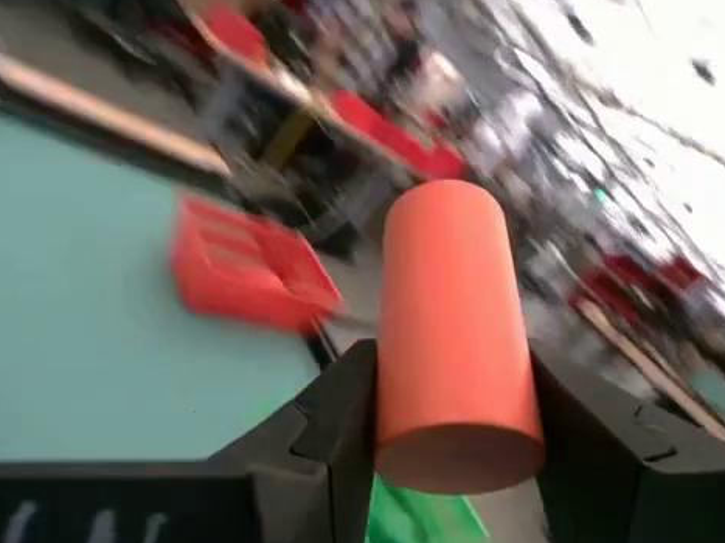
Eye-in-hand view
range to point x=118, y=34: 3.57 m
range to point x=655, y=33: 3.24 m
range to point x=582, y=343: 2.64 m
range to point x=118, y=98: 2.93 m
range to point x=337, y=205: 3.40 m
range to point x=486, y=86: 3.81 m
